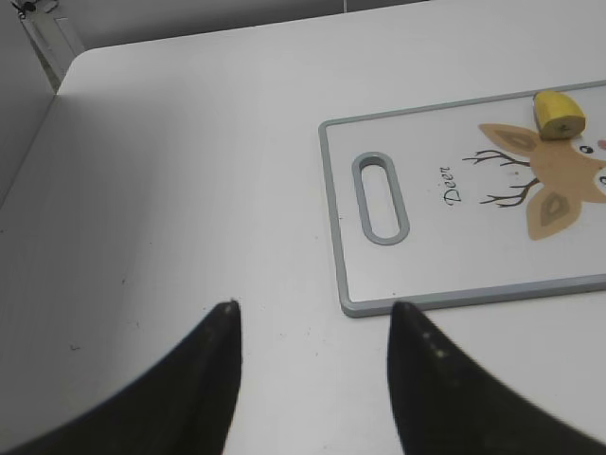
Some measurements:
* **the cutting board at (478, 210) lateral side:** right
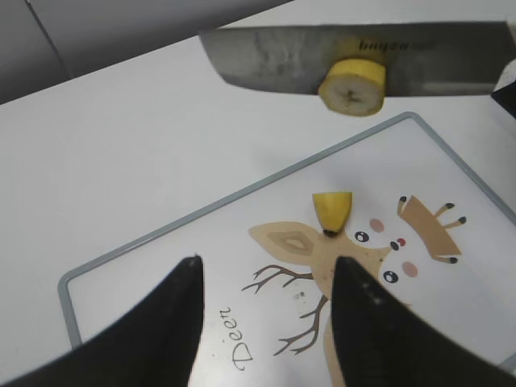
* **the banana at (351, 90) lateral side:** right
